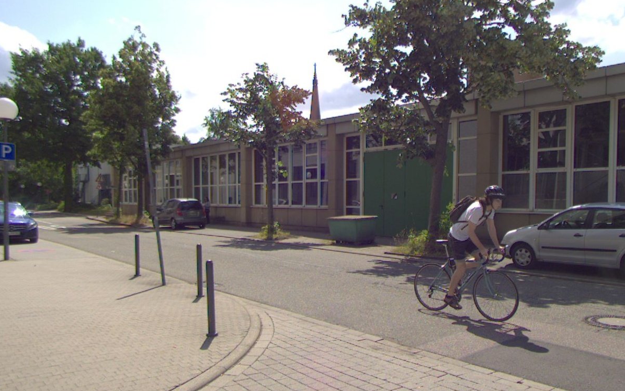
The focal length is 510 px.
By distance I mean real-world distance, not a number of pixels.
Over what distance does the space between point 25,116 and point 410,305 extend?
57.6m

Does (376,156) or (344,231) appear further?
(376,156)

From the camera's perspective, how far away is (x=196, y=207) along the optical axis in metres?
27.7

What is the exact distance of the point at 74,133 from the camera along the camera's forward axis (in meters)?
54.8

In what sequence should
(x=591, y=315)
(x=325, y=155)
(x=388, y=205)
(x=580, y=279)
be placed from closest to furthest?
1. (x=591, y=315)
2. (x=580, y=279)
3. (x=388, y=205)
4. (x=325, y=155)

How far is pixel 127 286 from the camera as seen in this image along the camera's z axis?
8907 mm

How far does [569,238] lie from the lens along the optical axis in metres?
10.8

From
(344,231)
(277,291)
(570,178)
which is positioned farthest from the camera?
(344,231)

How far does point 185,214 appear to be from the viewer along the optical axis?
2730cm

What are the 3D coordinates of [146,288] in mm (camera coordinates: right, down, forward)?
(-2784, 1496, 8620)

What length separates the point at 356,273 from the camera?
1055 cm

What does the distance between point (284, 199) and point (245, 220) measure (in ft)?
8.46

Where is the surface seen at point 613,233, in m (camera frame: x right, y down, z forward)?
(6.02, 0.72, 10.12)

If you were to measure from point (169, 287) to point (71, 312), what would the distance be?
2369mm

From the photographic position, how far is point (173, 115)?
3144 cm

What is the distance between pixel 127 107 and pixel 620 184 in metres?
25.6

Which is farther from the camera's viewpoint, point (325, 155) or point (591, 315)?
point (325, 155)

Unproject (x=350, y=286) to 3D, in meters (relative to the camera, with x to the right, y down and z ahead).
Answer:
(0.67, 1.56, 9.14)

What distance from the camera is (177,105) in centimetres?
3258

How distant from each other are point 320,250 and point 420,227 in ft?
26.9

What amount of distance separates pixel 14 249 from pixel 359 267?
10.4 m

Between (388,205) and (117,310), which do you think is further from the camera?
(388,205)

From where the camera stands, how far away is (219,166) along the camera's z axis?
107 ft
